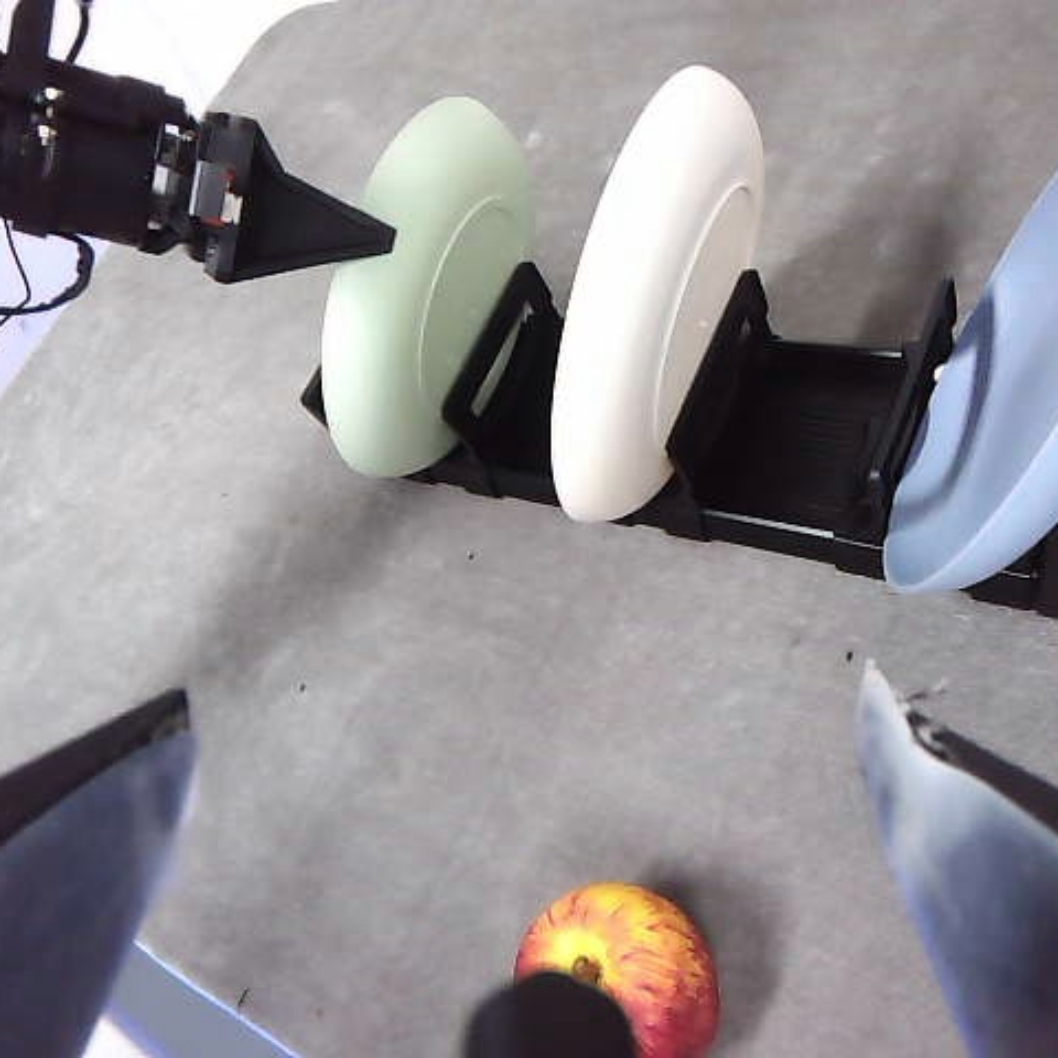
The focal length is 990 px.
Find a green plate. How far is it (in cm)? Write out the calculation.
Position in the image: (452, 186)
Edges: (351, 466), (489, 112)
Span in the image = √((489 − 351)² + (466 − 112)²) = 380 px
Actual span ≈ 18.4 cm
Depth = focal length × actual span / span in the image = 990 × 18.4 / 380 = 47.9 cm
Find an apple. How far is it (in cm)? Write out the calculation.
Position in the image: (613, 935)
Edges: (545, 910), (717, 1016)
Span in the image = √((717 − 545)² + (1016 − 910)²) = 202 px
Actual span ≈ 7.1 cm
Depth = focal length × actual span / span in the image = 990 × 7.1 / 202 = 34.8 cm
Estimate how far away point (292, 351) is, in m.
0.732
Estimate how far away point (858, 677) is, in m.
0.433
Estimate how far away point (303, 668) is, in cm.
57.2
